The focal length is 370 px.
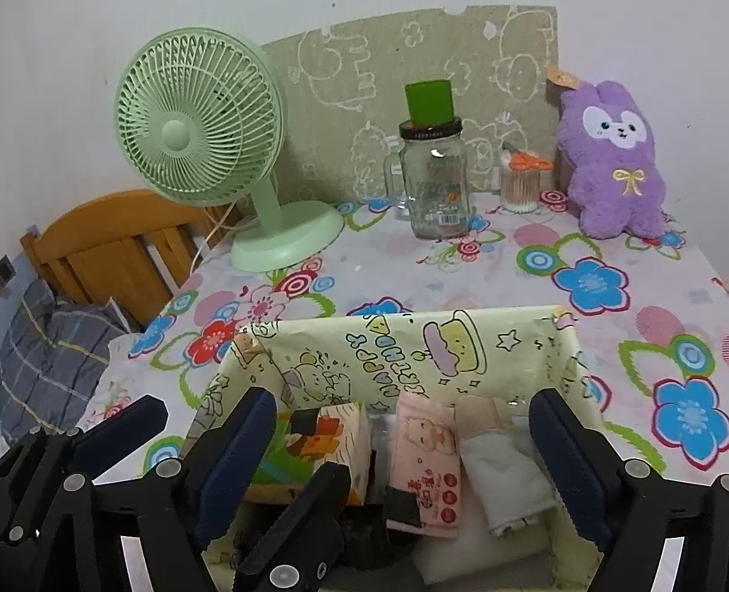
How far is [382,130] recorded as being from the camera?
1.661 feet

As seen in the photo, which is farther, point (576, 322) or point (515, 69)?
point (515, 69)

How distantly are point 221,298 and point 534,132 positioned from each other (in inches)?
19.21

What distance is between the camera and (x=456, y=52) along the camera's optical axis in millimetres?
406

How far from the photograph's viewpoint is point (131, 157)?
1.188ft

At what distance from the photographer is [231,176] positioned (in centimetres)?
36.7

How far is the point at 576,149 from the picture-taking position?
36.8 cm

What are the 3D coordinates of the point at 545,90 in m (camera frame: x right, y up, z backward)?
(0.244, 0.289, -0.405)

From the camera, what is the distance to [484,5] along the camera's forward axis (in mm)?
352

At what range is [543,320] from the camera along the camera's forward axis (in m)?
0.181

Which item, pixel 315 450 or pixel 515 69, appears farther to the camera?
pixel 515 69

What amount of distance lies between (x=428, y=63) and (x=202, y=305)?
17.42 inches

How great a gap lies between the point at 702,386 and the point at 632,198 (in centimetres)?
23.7

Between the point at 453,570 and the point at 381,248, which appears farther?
the point at 381,248

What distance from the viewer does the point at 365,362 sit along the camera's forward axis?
217 millimetres

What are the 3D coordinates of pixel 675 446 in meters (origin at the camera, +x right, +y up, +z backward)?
(0.213, -0.107, -0.170)

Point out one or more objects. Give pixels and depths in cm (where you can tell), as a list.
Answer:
- glass jar [435, 185]
- cotton swab pot [521, 185]: 42.7 cm
- purple plush [613, 161]: 33.4 cm
- pink wipes pack [429, 459]: 18.2 cm
- pale folded cloth [500, 459]: 17.0 cm
- paper-lined box [405, 345]: 20.7 cm

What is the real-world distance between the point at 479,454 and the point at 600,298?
22.2 cm
